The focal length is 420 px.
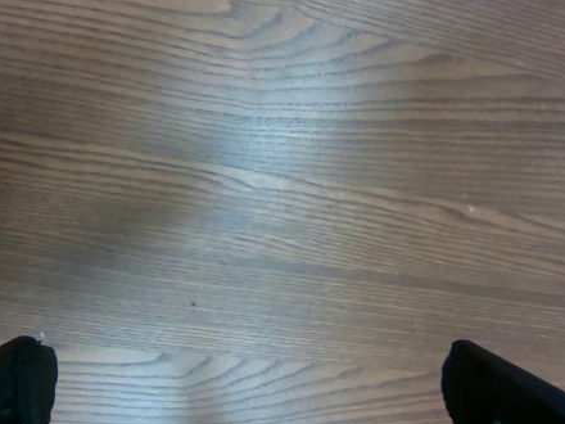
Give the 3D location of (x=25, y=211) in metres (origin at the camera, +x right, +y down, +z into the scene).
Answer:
(-0.193, 0.000, 0.296)

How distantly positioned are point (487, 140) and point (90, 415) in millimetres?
414

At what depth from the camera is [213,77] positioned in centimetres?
31.1

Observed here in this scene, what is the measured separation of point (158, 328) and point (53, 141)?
168mm

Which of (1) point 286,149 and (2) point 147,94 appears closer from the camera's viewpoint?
(2) point 147,94

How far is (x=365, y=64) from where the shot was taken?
338 millimetres

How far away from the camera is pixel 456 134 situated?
0.370 m

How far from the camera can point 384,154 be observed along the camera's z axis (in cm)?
35.7

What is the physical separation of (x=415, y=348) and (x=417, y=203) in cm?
13.8

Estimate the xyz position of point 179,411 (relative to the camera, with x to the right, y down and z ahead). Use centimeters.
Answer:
(-9.1, 17.4, 35.7)

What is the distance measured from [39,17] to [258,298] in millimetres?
269

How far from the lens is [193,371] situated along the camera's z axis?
13.90 inches

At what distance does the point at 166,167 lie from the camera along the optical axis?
315 mm

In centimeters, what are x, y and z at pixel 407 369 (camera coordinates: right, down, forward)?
(11.7, 14.8, 40.5)

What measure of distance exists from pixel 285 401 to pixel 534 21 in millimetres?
393

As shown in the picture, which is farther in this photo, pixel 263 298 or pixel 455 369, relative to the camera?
pixel 263 298

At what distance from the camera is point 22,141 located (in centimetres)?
28.6

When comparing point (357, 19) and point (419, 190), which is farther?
point (419, 190)

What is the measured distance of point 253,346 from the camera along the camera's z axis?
362mm

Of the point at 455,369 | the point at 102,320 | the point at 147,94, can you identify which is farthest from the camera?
the point at 102,320

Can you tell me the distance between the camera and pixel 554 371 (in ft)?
1.472

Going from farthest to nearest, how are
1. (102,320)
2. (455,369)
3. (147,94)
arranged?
(102,320)
(147,94)
(455,369)

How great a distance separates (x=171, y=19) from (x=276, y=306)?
24.2 centimetres
